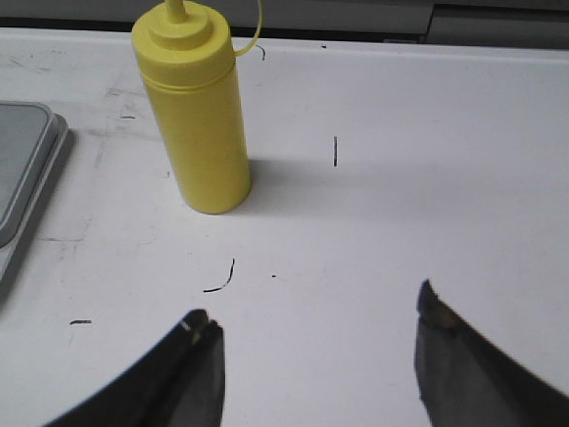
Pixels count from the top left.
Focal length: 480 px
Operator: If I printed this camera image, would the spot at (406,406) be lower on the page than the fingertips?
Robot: Yes.
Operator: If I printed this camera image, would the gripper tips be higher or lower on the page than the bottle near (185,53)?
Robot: The gripper tips are lower in the camera image.
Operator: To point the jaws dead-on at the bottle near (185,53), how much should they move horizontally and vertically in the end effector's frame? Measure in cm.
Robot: Move the gripper 7.7 cm to the left and 5.6 cm up.
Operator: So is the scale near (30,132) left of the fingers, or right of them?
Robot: Left, as far as I can tell.
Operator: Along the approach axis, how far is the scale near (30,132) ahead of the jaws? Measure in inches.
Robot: 12.2 in forward.
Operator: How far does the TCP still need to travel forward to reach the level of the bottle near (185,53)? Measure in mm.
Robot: About 203 mm.
